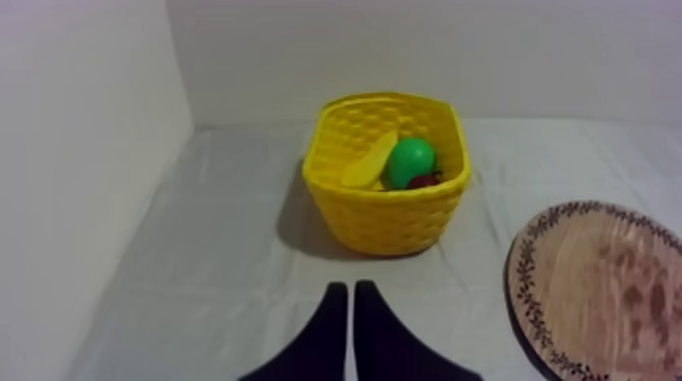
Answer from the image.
the yellow basket at (x=385, y=222) distance from viewpoint	0.421 m
width across the yellow basket at (x=385, y=222)	0.180 m
the wooden board at (x=593, y=274) ↔ the yellow basket at (x=385, y=222) distance	0.271 m
camera-to-wooden board at (x=593, y=274) distance	0.402 m
